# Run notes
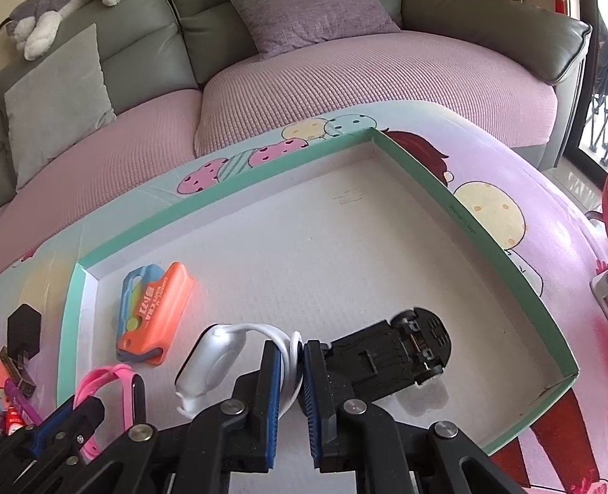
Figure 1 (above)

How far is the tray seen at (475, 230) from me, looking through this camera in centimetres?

15.9

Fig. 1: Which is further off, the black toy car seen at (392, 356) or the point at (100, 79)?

point at (100, 79)

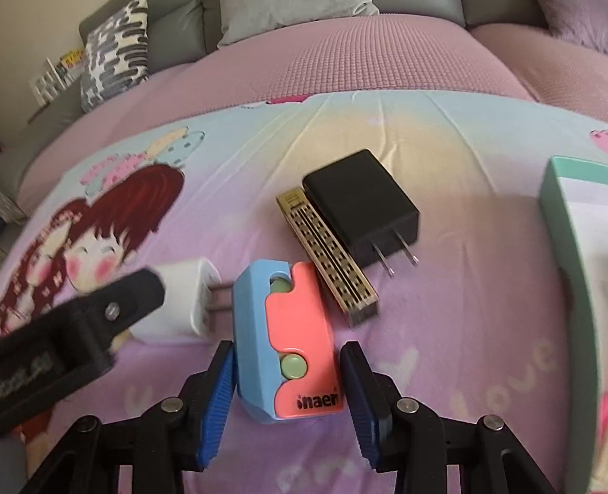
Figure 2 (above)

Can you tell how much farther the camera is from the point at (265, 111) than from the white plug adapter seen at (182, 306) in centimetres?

14.9

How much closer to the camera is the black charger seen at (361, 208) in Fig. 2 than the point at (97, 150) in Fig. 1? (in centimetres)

37.0

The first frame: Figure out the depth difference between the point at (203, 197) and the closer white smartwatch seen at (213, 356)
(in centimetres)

11.7

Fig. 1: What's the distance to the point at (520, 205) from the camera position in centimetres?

18.8

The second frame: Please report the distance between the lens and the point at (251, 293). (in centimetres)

11.7

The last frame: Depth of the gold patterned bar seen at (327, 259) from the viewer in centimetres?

13.1

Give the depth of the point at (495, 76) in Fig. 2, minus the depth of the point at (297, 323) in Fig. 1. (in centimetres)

10.3

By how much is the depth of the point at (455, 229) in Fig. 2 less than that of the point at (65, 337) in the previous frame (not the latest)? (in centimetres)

2.7

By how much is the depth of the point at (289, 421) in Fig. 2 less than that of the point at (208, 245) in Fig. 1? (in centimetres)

12.5

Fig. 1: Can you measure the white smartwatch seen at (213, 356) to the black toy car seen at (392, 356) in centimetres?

7.8

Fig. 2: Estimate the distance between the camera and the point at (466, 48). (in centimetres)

32.7

